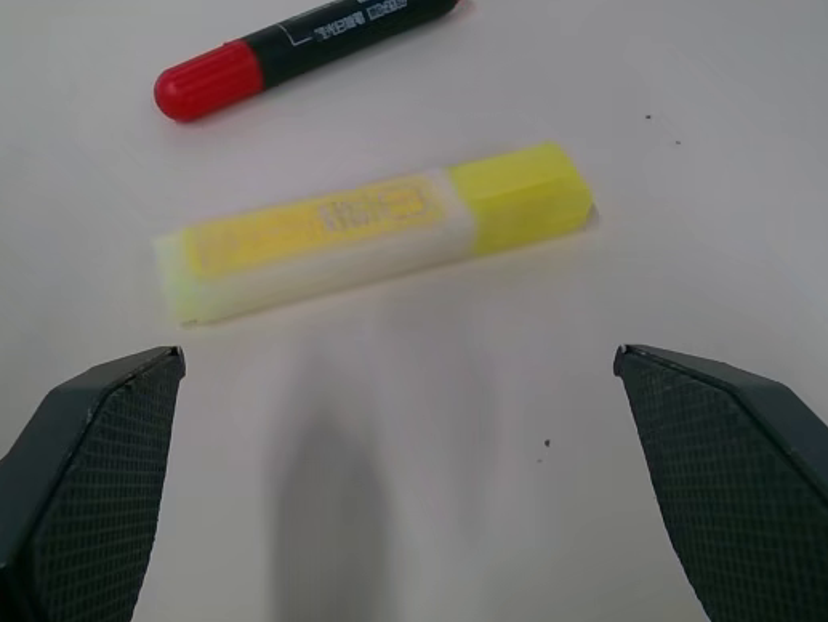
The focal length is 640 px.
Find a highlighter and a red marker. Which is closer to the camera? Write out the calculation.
Highlighter: pixel (372, 231), depth ≈ 15.3 cm
Red marker: pixel (306, 39), depth ≈ 19.2 cm
Depths: 15.3 < 19.2
Closer: highlighter
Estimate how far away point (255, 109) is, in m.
0.189
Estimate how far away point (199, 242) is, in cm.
15.1
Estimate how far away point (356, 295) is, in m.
0.154
